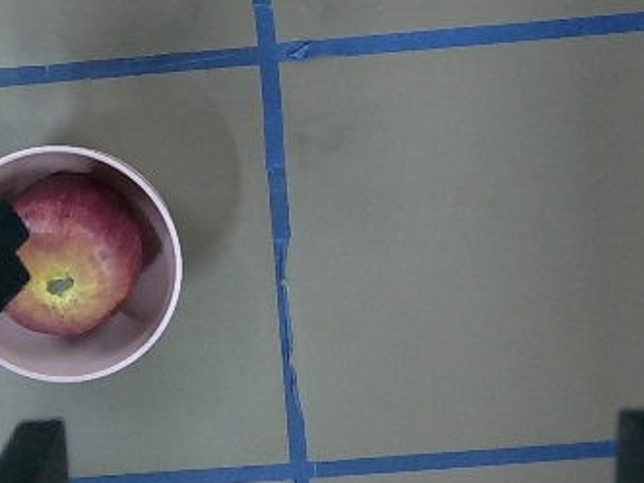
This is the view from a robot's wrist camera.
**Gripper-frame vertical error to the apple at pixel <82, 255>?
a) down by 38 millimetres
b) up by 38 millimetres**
a

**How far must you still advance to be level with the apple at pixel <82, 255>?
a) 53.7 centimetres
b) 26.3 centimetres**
b

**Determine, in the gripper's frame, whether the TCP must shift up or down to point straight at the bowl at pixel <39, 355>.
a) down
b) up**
a

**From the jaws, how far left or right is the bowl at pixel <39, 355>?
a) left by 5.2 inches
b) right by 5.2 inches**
a

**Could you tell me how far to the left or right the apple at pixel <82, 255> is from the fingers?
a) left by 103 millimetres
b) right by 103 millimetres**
a

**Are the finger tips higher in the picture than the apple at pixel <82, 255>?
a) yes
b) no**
b

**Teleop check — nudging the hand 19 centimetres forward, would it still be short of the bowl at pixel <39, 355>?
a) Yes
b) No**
a

